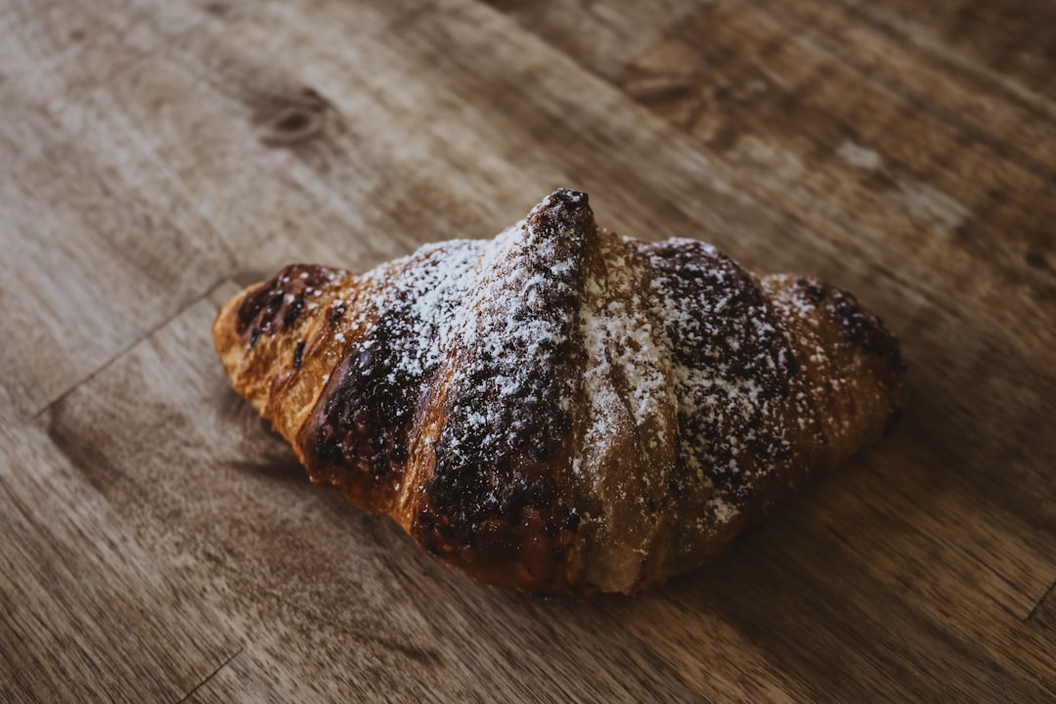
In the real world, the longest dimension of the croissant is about 155 mm.
